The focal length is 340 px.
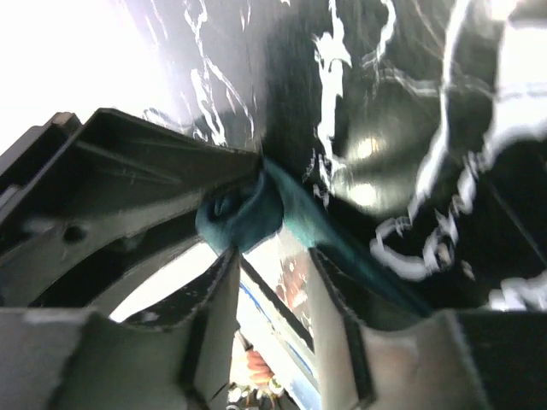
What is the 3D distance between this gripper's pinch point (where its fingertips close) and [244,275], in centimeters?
24.6

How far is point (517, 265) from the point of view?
0.07 metres

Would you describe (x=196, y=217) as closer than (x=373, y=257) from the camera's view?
No

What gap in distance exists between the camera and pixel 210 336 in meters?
0.08

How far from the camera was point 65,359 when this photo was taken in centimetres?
3.3

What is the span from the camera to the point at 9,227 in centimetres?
12.2

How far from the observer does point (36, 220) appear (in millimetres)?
128

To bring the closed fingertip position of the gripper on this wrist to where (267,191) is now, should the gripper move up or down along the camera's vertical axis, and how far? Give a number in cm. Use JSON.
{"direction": "up", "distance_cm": 2.7}

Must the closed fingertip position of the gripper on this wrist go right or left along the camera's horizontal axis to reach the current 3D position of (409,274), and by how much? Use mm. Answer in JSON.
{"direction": "right", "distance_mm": 46}

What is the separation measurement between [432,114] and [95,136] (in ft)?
0.47

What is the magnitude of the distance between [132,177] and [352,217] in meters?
0.10

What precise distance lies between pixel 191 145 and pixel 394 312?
11.5 cm

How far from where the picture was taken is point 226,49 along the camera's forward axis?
0.13 meters

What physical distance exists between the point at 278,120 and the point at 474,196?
0.08 m

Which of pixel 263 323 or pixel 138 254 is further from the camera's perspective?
pixel 263 323

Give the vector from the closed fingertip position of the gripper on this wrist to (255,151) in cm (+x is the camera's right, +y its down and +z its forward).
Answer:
(-0.9, -4.7, 1.5)

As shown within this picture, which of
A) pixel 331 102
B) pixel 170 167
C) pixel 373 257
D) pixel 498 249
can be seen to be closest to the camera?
pixel 498 249

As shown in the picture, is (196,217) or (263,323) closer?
(196,217)

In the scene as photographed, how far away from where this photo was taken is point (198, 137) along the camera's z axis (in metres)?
0.23

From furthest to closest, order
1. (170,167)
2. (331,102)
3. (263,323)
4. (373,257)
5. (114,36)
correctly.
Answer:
1. (263,323)
2. (114,36)
3. (170,167)
4. (373,257)
5. (331,102)

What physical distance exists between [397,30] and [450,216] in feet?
0.15

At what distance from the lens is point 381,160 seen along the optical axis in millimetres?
93

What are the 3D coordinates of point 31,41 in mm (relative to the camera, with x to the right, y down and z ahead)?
(-430, -292, 579)

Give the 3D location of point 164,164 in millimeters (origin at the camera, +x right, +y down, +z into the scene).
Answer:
(-50, -20, 150)

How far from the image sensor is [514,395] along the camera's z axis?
3.0cm

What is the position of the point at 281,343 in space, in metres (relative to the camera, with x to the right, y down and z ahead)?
(0.006, 0.173, 0.426)

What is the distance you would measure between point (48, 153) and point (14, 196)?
30 millimetres
